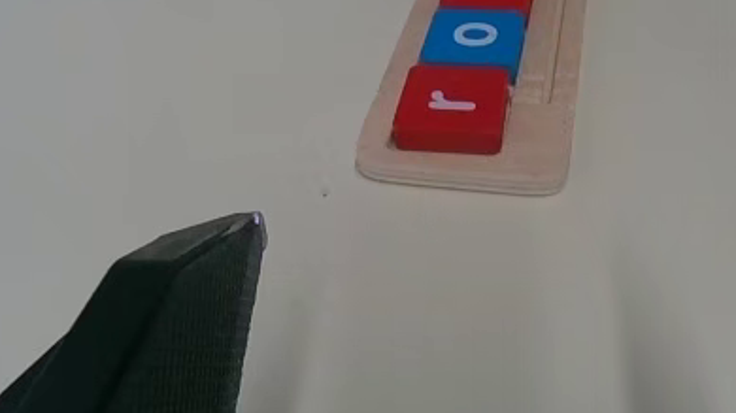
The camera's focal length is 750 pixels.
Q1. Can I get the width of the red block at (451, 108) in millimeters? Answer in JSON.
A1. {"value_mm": 28}

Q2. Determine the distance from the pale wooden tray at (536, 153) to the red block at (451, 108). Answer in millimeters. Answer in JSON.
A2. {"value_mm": 25}

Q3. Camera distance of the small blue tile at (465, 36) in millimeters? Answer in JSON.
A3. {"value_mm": 216}

